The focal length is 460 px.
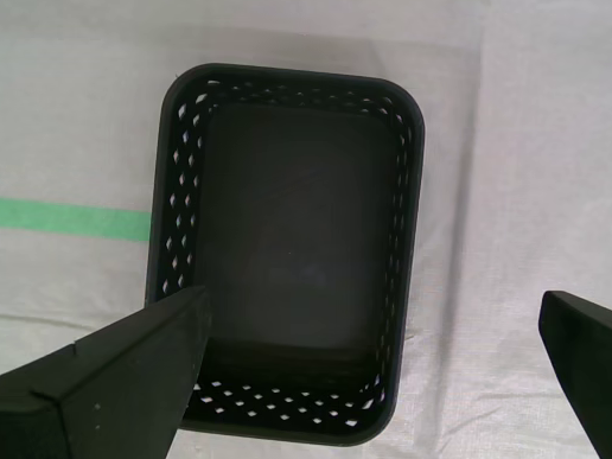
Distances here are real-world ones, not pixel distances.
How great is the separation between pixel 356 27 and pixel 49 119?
20.4cm

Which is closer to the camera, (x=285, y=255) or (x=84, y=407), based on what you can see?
(x=84, y=407)

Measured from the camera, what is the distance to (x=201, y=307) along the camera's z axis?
0.339 ft

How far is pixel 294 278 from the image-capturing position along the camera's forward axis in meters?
0.295

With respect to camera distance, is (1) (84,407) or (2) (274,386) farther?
(2) (274,386)

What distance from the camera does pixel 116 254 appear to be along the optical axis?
0.306 m

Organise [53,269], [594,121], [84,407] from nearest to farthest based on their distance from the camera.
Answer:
[84,407] < [594,121] < [53,269]

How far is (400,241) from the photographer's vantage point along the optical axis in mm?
250

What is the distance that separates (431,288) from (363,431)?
96 millimetres

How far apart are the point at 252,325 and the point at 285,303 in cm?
2.6

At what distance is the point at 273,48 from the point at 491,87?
0.139m

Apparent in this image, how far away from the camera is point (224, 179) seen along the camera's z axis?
0.968ft

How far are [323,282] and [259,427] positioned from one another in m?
0.092

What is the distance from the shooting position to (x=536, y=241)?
11.14 inches

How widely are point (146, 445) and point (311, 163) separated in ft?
0.741

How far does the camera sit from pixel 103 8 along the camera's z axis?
0.297m

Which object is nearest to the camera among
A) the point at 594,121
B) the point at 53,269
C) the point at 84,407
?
the point at 84,407

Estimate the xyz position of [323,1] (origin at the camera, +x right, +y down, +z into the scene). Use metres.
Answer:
(0.011, -0.143, 0.286)

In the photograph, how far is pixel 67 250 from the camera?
30.8 cm

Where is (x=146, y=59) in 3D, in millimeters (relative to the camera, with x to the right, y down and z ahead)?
(-101, -108, 297)

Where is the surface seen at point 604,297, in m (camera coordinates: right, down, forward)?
(0.191, 0.043, 0.282)

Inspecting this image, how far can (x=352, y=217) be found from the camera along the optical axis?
0.952 ft

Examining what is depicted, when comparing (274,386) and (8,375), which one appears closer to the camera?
(8,375)
